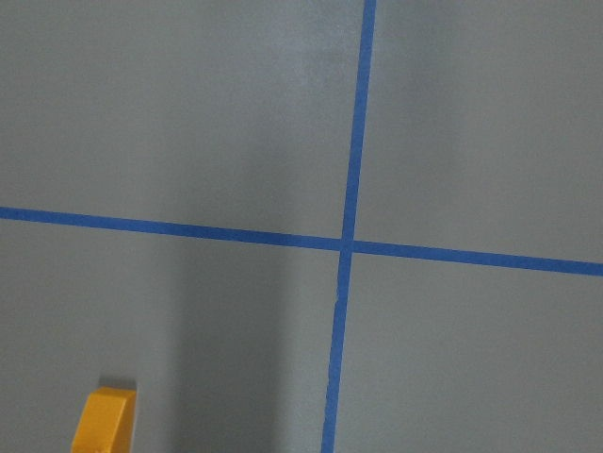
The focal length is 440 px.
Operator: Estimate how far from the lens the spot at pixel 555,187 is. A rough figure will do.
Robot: 0.35 metres
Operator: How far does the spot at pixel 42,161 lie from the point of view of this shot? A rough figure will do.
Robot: 0.37 metres
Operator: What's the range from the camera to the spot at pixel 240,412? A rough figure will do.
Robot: 0.36 metres
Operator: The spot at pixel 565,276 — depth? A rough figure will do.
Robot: 0.35 metres
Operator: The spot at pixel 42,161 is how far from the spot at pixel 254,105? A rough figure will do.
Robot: 0.19 metres
